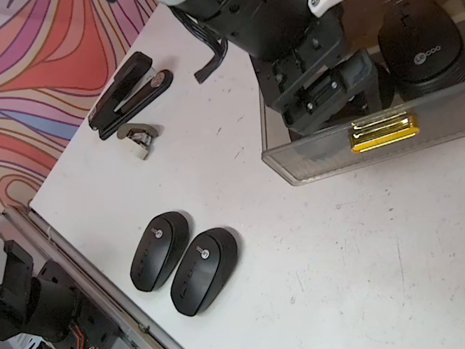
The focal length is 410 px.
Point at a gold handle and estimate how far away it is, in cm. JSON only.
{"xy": [387, 131], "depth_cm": 32.6}
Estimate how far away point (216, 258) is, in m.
0.448
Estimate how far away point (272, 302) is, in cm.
42.5
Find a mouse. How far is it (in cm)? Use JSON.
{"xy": [211, 255], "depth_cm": 45.1}
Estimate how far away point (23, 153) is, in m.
0.734
